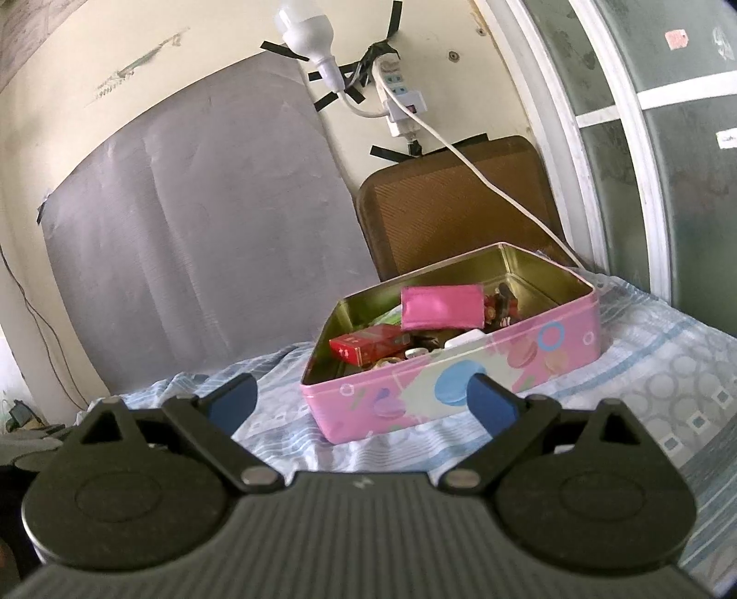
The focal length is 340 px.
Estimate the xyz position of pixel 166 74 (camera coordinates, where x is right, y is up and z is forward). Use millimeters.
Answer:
(-404, 468, 503)

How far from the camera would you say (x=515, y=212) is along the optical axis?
559mm

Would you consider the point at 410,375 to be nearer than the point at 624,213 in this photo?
Yes

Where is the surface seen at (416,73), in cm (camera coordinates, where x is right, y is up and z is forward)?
(10.3, 42.1, 52.3)

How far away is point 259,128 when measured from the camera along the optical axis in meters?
0.55

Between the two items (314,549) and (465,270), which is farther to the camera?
(465,270)

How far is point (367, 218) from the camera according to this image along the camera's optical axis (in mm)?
577

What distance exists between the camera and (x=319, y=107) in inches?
21.39

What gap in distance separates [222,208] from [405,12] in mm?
533

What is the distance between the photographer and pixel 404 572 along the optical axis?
3.5cm

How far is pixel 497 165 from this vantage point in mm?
538

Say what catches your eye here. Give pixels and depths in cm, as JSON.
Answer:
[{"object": "brown board", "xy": [452, 203], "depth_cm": 55.7}]

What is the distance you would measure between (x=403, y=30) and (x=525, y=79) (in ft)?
0.82

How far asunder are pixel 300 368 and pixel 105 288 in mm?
526

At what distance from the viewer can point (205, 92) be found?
52.3cm

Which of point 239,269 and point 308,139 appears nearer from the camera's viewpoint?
point 308,139

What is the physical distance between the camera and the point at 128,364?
0.68 meters

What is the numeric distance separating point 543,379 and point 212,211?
1.963 ft
